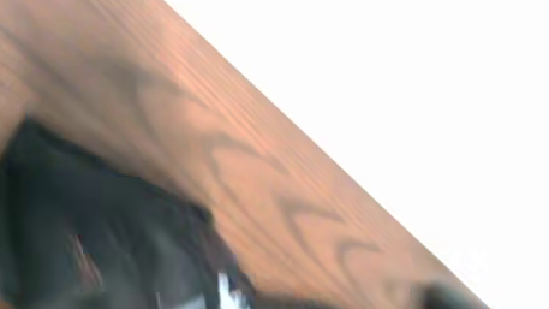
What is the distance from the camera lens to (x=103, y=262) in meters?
0.255

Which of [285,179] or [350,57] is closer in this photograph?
[350,57]

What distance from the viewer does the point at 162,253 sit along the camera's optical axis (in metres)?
0.285

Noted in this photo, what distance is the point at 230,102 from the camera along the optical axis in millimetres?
383

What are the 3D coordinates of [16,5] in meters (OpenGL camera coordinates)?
(-0.176, 0.102, -0.259)

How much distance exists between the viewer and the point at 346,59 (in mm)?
361

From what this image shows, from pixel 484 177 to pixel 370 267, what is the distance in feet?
0.553

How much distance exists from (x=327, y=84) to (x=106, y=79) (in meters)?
0.205

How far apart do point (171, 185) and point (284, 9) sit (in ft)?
0.579

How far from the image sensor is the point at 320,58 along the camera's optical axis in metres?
0.367

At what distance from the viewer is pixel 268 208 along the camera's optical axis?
0.383 m

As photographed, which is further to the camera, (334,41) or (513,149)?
(513,149)

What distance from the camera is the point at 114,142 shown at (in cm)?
28.5

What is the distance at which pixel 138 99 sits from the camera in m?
0.309

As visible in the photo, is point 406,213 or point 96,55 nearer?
point 96,55

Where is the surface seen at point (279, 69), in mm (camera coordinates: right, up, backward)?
(4, 84, -388)

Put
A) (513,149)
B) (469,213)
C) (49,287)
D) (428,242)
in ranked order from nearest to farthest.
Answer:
(49,287)
(513,149)
(469,213)
(428,242)

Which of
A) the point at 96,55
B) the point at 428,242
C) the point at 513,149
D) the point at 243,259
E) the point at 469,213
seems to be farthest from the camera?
the point at 428,242

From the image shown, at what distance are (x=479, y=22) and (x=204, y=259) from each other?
11.14 inches

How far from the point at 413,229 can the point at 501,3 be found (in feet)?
1.148

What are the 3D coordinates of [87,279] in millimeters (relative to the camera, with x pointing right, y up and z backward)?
(-121, -81, -244)

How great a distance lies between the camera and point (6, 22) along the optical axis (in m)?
0.251

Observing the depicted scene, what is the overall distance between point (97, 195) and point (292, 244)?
0.201m
